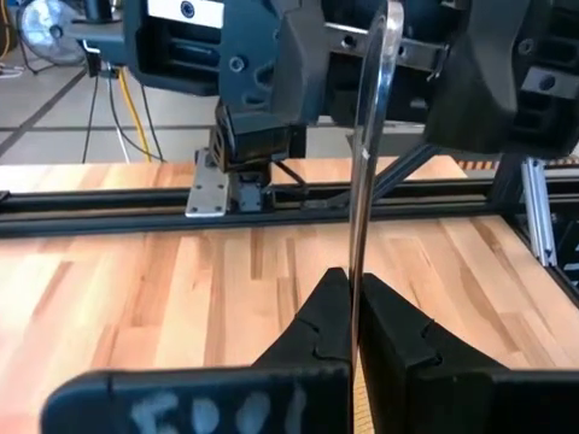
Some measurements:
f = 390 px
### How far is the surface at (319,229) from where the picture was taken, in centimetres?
51.9

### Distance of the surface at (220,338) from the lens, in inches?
15.2

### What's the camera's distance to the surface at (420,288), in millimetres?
435

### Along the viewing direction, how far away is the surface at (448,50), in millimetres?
140

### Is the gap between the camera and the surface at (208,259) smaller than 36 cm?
No

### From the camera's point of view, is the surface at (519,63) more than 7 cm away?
Yes

